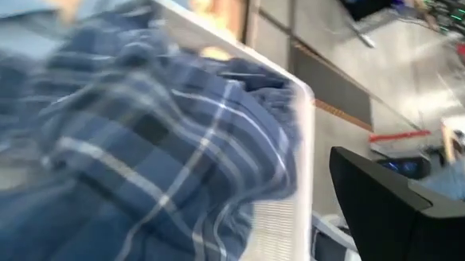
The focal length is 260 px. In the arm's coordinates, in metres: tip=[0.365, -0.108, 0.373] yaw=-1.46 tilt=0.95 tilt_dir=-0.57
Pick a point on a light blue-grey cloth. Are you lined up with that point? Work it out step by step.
Light blue-grey cloth: pixel (33, 30)
Going straight down, the gripper lands at: (88, 192)
Offset right in the picture ≈ -0.106 m
Offset up in the picture ≈ 0.174 m
Picture right, in the arm's axes = (cos(yaw), sin(yaw)) = (cos(-1.46), sin(-1.46)) = (0.111, -0.994)
Picture up, in the arm's axes = (-sin(yaw), cos(yaw)) = (0.994, 0.111)
Move = offset right × picture right + offset up × picture up = -0.106 × (0.111, -0.994) + 0.174 × (0.994, 0.111) = (0.161, 0.125) m
New position = tip + move = (0.365, -0.108) + (0.161, 0.125) = (0.526, 0.017) m
Length of the move = √(0.161² + 0.125²) = 0.204 m
Lined up (within 0.02 m)? 0.204 ≥ 0.02, so no
